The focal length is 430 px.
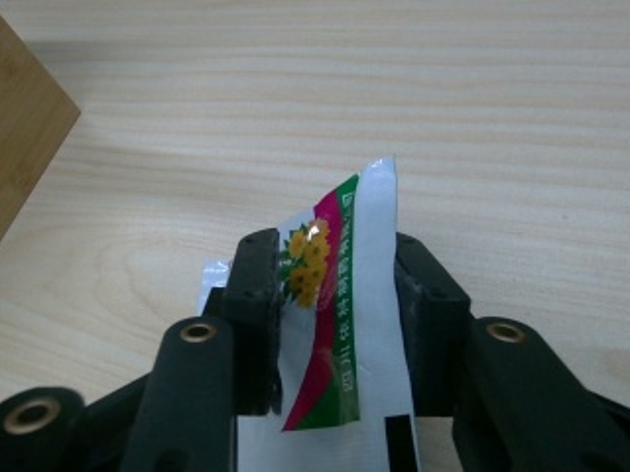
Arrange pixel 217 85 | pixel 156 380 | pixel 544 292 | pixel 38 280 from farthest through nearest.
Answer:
1. pixel 217 85
2. pixel 38 280
3. pixel 544 292
4. pixel 156 380

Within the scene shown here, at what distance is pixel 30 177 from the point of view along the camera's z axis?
183mm

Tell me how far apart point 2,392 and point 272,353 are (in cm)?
12.2

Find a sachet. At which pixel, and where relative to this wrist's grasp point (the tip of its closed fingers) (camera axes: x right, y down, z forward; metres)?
[345, 295], offset (0.004, 0.005, -0.033)

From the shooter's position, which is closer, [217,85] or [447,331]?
[447,331]

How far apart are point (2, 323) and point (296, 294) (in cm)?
13.3

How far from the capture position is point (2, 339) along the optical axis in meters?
0.15

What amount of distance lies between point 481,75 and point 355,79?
51mm

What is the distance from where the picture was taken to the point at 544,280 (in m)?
0.13

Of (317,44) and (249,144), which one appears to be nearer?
(249,144)

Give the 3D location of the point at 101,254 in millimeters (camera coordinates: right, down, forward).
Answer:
(-84, 7, 162)

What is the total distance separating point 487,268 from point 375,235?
71mm

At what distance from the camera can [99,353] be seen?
14.2 cm

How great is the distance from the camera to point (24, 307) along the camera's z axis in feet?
0.51

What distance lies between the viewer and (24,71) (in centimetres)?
17.3

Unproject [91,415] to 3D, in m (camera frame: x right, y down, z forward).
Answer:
(-0.032, 0.025, 0.058)

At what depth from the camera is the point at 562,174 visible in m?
0.15

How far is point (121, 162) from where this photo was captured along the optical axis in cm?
18.5
